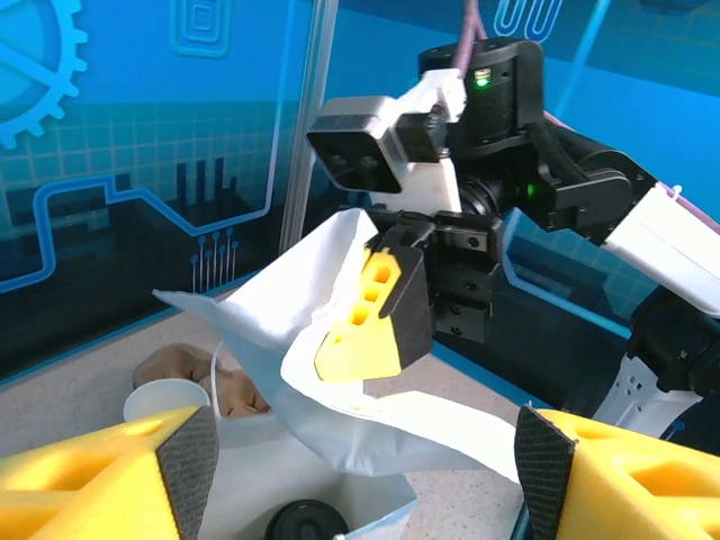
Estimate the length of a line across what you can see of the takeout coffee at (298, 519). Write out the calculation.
Actual size ≈ 7.7 cm
Opposite edges: (270, 519), (344, 519)
Size in pixels = 344 - 270 = 74 px
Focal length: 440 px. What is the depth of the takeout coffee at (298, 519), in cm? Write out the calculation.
Distance from the camera = focal length × actual size / size in pixels = 440 × 7.7 / 74 = 45.8 cm
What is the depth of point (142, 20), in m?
0.630
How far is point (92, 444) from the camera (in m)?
0.072
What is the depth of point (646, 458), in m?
0.068
